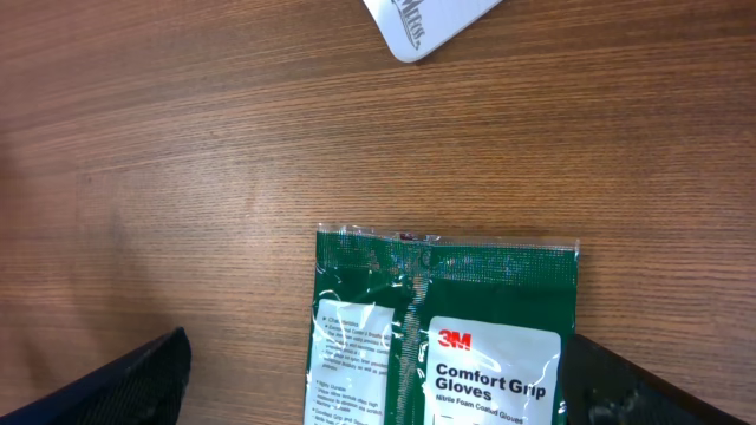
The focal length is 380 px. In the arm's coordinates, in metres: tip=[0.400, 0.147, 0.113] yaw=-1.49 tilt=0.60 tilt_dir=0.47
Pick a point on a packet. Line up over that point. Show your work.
Packet: pixel (442, 328)
Spot straight below the gripper: (426, 302)
Offset right in the image ≈ 0.008 m
Offset up in the image ≈ -0.012 m
Image right, in the arm's axes = (cos(yaw), sin(yaw)) = (cos(-1.49), sin(-1.49)) = (0.081, -0.997)
Image up, in the arm's axes = (-sin(yaw), cos(yaw)) = (0.997, 0.081)
Move = offset right × image right + offset up × image up = 0.008 × (0.081, -0.997) + (-0.012) × (0.997, 0.081) = (-0.011, -0.009) m
New position = tip + move = (0.400, 0.147) + (-0.011, -0.009) = (0.389, 0.138) m
Length of the move = √((-0.011)² + (-0.009)²) = 0.014 m
Already lined up (within 0.02 m)? 0.014 < 0.02, so yes
